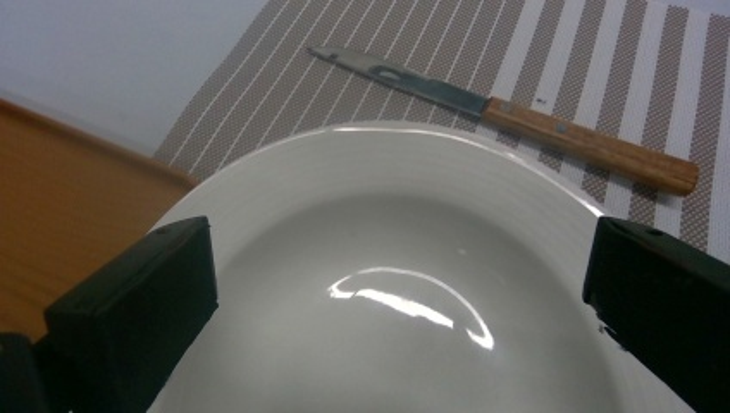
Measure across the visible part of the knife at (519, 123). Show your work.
Actual size ≈ 20.0 cm
Endpoints: (314, 54), (696, 183)
Apparent size = sqrt((696 - 314)^2 + (183 - 54)^2) = 403 px
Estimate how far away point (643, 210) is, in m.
0.172
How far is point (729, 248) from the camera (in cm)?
16.4
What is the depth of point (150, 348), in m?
0.066
